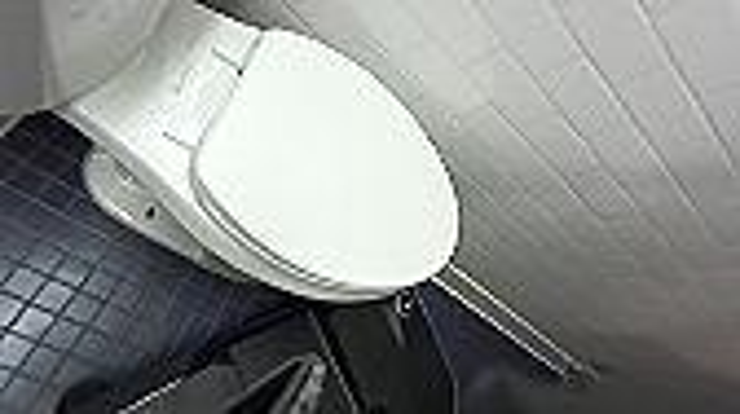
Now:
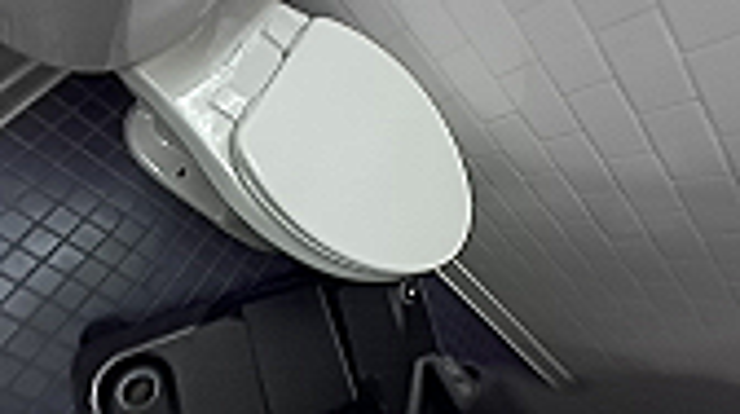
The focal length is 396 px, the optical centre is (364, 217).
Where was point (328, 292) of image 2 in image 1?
[319, 319]
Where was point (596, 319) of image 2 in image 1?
[600, 303]
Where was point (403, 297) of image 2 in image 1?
[399, 310]
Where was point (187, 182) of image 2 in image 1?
[157, 223]
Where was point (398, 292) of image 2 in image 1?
[394, 307]
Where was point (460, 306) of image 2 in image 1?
[460, 310]
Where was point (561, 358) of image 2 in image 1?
[568, 349]
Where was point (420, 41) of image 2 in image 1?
[380, 44]
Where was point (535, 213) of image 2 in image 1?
[522, 205]
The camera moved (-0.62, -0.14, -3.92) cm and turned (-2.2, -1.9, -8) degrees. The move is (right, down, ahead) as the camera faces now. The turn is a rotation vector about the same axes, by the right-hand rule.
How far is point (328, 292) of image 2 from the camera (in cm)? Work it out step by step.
Same point in image 1: (319, 319)
Lens distortion: small
Corrected for the turn = (319, 319) rotated by (2.2, 1.9, 8) degrees = (320, 296)
Shift in x = 320 − 328 = -8 px, too small to triangulate
Estimated depth ≈ 81.6 cm
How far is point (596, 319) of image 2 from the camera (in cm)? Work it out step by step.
Same point in image 1: (600, 303)
Lens distortion: small
Corrected for the turn = (600, 303) rotated by (2.2, 1.9, 8) degrees = (602, 322)
Shift in x = 602 − 596 = 6 px, too small to triangulate
Estimated depth ≈ 115.3 cm
